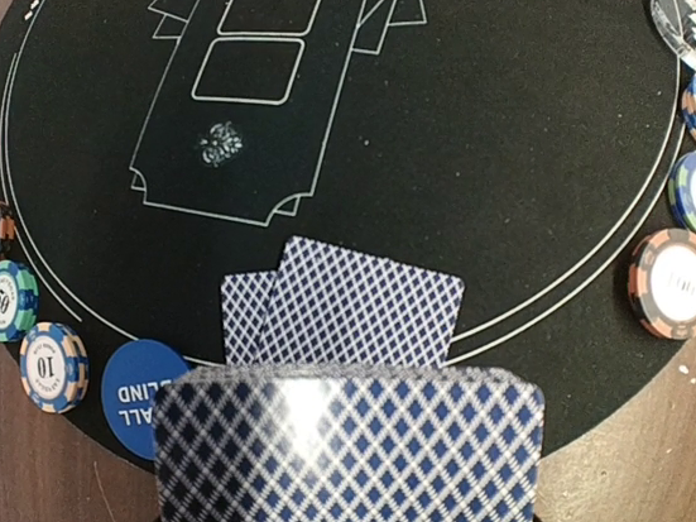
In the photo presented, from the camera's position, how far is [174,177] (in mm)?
164

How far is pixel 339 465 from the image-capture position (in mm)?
60

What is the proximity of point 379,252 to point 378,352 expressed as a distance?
0.034 metres

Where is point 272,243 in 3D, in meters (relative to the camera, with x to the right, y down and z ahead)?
(-0.028, -0.006, 0.153)

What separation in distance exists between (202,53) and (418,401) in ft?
0.586

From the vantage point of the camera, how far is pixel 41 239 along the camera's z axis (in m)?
0.172

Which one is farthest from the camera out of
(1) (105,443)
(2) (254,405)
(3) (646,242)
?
(1) (105,443)

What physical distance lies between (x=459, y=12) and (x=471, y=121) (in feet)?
0.181

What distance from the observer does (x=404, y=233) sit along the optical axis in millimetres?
146

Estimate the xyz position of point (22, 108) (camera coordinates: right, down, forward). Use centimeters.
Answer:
(-19.4, -9.3, 19.1)

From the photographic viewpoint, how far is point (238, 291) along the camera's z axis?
14.8 centimetres

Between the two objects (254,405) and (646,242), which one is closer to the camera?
(254,405)

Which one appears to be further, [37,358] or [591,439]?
[37,358]

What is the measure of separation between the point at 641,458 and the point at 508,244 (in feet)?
0.323

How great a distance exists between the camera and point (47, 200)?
0.175 m

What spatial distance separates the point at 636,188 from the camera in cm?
13.5

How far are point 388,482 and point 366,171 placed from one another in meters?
0.114

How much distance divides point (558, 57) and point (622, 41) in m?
0.037

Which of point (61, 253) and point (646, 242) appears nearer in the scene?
point (646, 242)

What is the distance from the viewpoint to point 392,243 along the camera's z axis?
0.146m

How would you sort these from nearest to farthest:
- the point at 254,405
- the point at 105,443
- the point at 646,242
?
1. the point at 254,405
2. the point at 646,242
3. the point at 105,443

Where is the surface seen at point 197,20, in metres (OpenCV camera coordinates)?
(-0.073, -0.118, 0.177)

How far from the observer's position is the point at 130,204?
0.543ft
